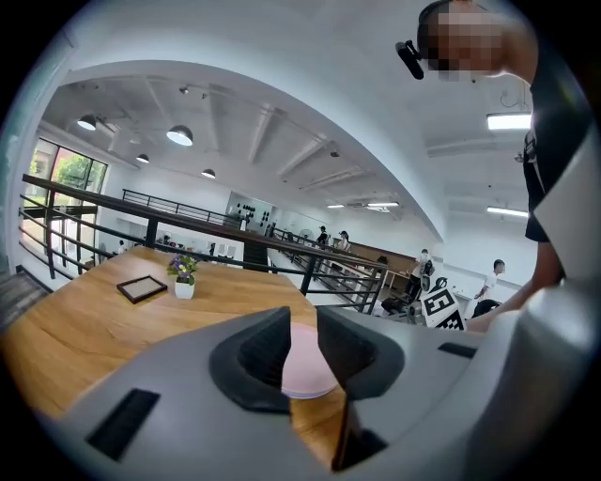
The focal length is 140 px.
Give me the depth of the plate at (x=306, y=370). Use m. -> 0.29
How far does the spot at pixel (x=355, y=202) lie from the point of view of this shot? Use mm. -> 5544
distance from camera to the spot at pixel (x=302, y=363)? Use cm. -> 31
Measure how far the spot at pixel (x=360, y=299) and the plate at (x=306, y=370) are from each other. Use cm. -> 241
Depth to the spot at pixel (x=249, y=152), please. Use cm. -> 466
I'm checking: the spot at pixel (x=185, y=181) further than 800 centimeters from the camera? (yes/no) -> no
